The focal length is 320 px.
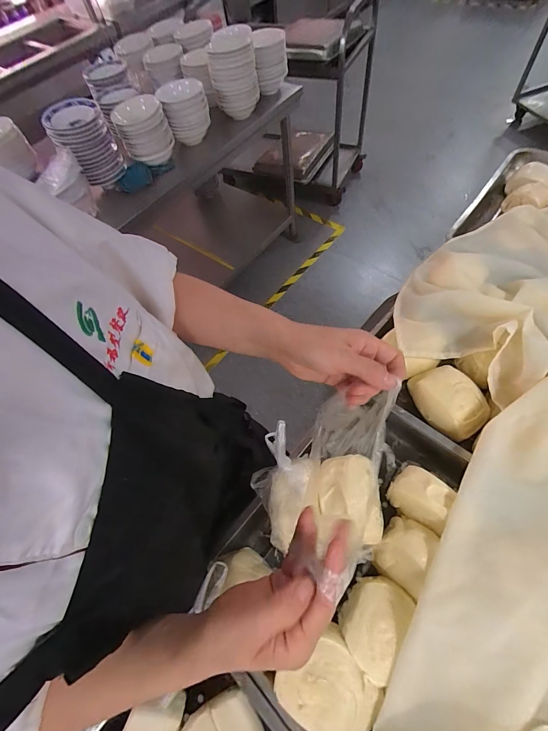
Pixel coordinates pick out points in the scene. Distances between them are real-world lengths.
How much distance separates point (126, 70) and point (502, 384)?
5.968ft

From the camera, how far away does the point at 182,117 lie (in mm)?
1173

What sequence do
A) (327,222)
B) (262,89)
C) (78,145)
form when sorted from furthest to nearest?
(327,222), (262,89), (78,145)

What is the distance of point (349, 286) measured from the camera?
2.020m

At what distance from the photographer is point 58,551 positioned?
21.0 centimetres

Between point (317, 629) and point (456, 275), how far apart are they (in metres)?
0.615

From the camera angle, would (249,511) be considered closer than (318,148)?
Yes

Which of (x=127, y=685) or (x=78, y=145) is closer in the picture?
(x=127, y=685)

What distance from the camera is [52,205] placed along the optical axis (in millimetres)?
237

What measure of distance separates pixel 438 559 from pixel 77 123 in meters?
1.467

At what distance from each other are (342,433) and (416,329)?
0.783 ft

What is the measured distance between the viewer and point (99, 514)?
247mm

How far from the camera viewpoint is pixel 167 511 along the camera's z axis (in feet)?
1.007

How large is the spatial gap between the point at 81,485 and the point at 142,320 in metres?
0.154

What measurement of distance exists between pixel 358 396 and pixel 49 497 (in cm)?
26.7

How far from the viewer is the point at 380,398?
36.8 centimetres

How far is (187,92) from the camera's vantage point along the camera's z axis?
1.175 meters

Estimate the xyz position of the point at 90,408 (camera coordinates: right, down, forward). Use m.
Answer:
(-0.135, 0.031, 0.233)

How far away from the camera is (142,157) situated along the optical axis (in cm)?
119.0

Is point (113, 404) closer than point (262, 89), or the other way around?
point (113, 404)

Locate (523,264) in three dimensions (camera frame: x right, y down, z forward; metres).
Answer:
(0.464, -0.187, 0.590)

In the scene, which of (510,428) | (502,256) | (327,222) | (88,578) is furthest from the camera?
(327,222)

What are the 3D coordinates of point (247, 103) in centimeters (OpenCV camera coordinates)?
(-10.9, -106.6, 129.5)
